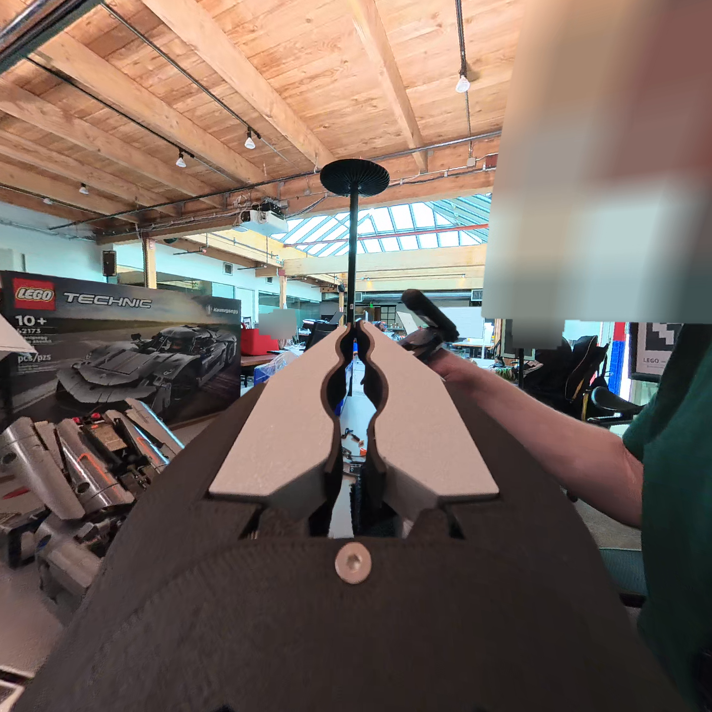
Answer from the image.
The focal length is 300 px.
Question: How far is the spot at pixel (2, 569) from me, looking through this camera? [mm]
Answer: About 236 mm

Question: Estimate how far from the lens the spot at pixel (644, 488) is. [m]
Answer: About 0.287 m

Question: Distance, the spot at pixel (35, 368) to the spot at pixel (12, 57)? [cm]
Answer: About 363.7 cm

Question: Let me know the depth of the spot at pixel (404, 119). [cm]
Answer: About 308.7 cm

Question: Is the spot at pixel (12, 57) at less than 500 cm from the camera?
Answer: Yep

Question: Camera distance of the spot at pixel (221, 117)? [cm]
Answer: About 348.9 cm

